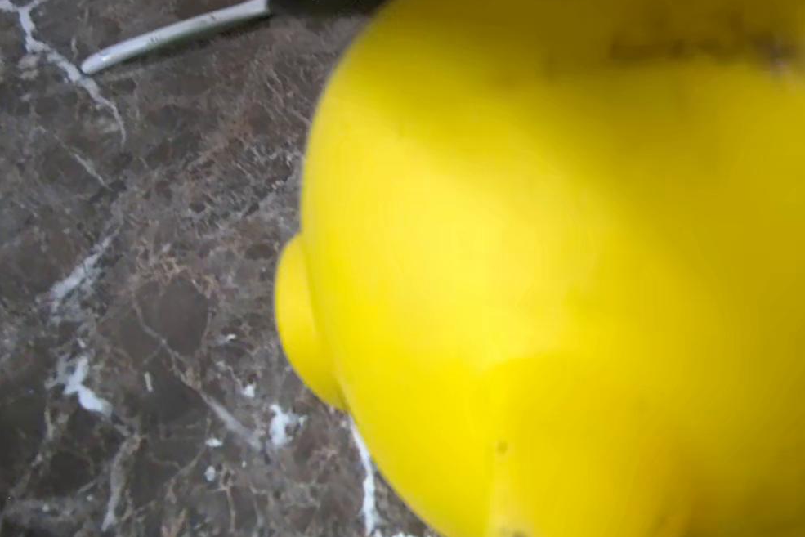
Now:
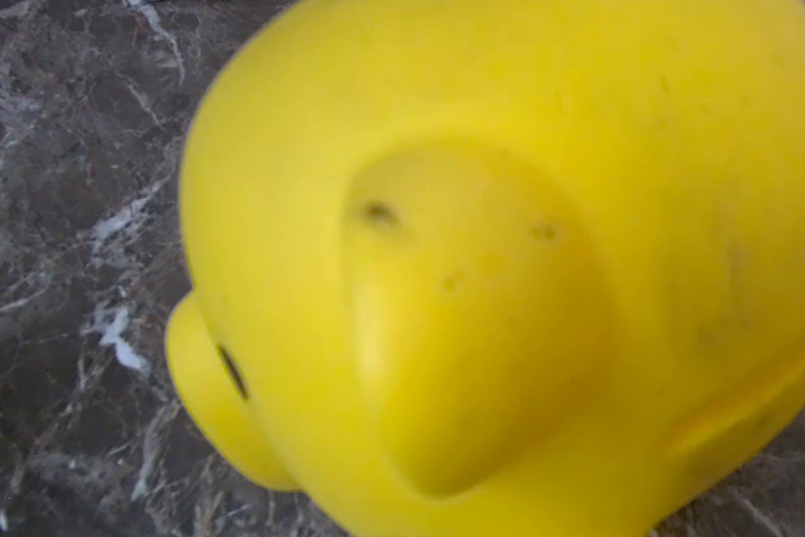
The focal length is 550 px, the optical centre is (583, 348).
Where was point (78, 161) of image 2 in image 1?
[32, 232]
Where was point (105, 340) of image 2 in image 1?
[68, 390]
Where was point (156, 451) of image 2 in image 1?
[122, 482]
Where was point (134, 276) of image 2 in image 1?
[91, 327]
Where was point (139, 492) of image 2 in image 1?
[108, 522]
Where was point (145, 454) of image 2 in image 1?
[111, 486]
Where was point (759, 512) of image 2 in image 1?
hidden
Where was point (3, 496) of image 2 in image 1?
out of view
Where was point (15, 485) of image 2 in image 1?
out of view
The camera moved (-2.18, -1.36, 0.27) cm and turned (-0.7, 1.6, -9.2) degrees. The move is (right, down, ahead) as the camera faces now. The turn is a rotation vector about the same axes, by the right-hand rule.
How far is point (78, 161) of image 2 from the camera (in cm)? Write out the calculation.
In image 1: (32, 232)
Lens distortion: small, but non-square pixels can throw off triangulation
Depth by eye ≈ 19.7 cm
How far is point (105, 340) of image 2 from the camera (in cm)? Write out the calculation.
In image 1: (68, 390)
Lens distortion: small
With the camera's turn undone = (68, 390) rotated by (0.7, -1.6, 9.2) degrees = (39, 298)
Shift in x = 39 - 105 = -66 px
Pixels from centre = 39 - 583 = -544 px
Depth = (focal length · move right - pixels from centre · move ahead) / shift = (550 · (-2.18) - (-544) · 0.27) / (-66) = (-1199 - (-146.88)) / (-66) = -1052.12 / (-66) = 15.9 cm
